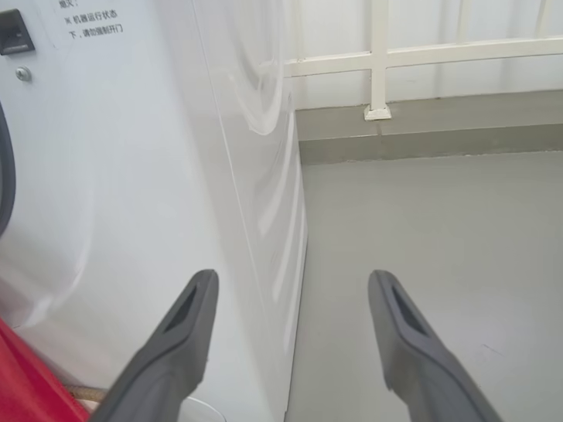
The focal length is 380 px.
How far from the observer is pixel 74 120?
233 mm

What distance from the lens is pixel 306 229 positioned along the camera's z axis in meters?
0.77

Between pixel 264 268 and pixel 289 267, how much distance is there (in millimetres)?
158

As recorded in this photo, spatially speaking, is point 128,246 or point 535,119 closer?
point 128,246

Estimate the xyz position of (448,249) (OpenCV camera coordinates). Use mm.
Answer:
(311, 71, 707)

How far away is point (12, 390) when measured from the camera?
327mm

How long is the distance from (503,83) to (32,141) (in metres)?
1.21

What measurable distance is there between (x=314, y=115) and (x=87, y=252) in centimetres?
96.6

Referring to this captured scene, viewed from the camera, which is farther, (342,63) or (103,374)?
(342,63)

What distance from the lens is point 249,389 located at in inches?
13.82

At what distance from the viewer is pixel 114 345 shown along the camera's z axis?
0.34 m

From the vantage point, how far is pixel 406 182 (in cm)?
93.0

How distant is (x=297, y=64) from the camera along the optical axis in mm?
1020

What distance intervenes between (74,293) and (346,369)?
37.1 cm

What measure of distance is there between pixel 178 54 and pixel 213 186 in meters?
0.08

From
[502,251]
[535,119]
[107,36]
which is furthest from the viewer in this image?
[535,119]

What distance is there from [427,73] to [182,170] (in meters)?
1.07

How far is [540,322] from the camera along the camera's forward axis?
0.54m

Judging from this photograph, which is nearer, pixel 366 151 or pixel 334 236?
pixel 334 236

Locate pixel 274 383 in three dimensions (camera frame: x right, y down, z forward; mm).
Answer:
(-8, 188, 398)

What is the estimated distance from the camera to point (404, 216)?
81.2 centimetres

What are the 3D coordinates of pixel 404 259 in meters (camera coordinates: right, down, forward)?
(0.227, 0.089, 0.700)

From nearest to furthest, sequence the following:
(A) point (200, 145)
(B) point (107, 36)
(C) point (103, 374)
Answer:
(B) point (107, 36) < (A) point (200, 145) < (C) point (103, 374)
